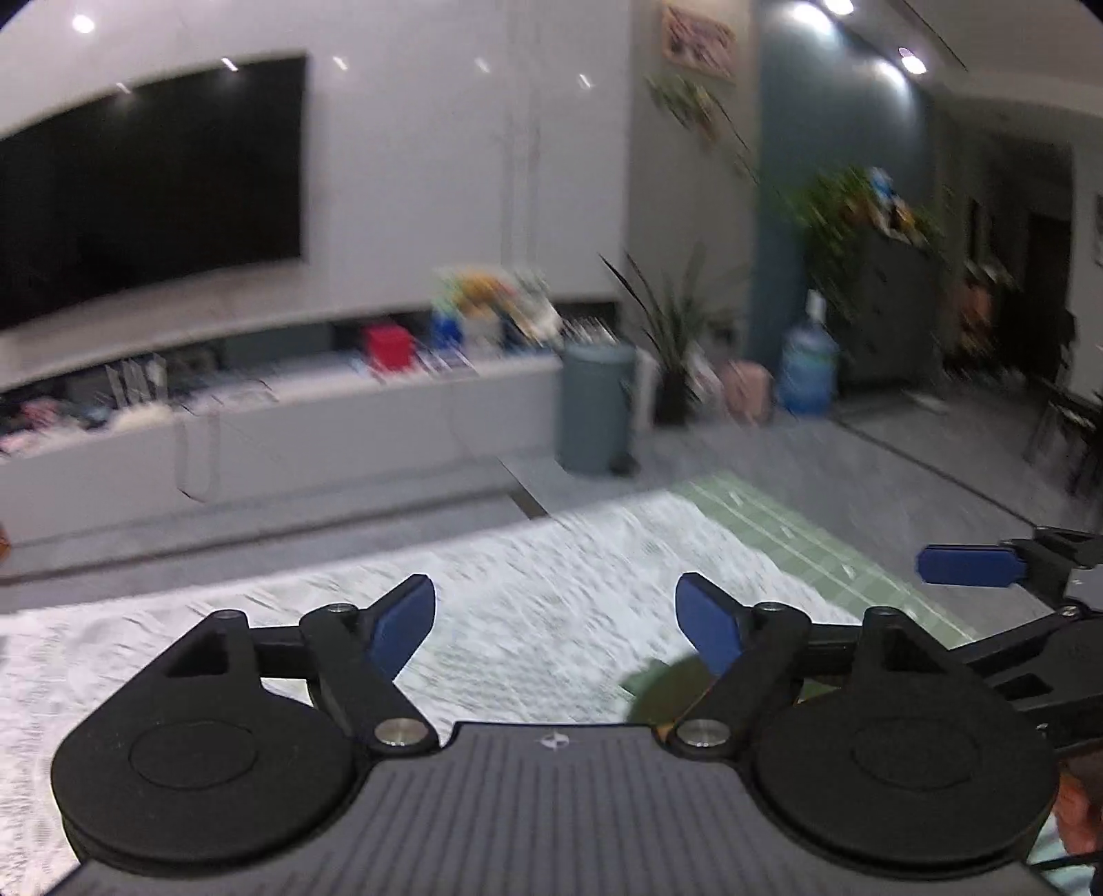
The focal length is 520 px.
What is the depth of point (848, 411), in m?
2.380
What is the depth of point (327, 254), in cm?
146.5
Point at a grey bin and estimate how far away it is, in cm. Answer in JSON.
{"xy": [599, 374], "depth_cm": 152.6}
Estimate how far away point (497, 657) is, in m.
0.419
